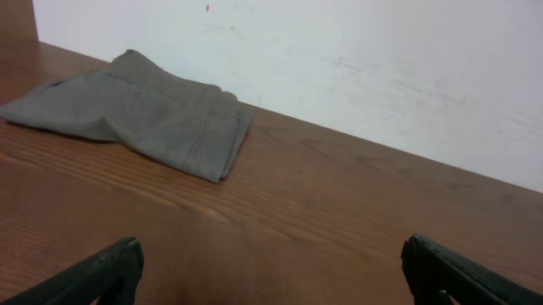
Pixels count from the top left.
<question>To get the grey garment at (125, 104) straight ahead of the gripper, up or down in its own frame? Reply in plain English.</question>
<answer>Move down.</answer>
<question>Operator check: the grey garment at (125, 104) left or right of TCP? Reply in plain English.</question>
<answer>The grey garment at (125, 104)? left.</answer>
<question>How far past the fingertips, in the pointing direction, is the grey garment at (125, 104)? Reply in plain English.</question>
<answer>31.8 cm or so.</answer>
